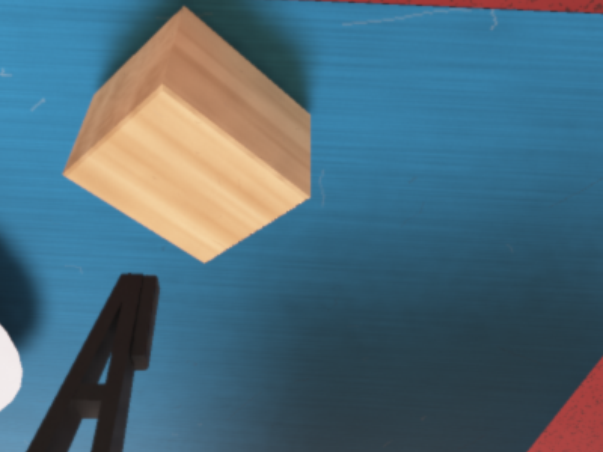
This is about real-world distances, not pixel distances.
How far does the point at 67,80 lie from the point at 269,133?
6.1 centimetres

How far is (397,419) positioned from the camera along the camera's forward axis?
1.043ft

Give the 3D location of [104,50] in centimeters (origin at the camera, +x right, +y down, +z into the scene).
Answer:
(-5.2, -4.6, 16.0)

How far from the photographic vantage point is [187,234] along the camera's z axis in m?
0.16

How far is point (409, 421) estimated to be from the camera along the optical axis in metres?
0.32

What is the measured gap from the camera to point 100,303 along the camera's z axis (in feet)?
0.81

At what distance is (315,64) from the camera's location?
0.536ft

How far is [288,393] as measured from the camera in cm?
30.1

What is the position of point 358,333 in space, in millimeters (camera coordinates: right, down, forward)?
(23, 44, 261)

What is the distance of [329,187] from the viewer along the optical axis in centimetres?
19.8

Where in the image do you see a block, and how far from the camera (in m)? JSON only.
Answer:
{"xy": [193, 142], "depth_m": 0.139}

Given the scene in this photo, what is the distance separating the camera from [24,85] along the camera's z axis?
169mm

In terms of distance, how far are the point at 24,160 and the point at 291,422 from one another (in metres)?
0.20
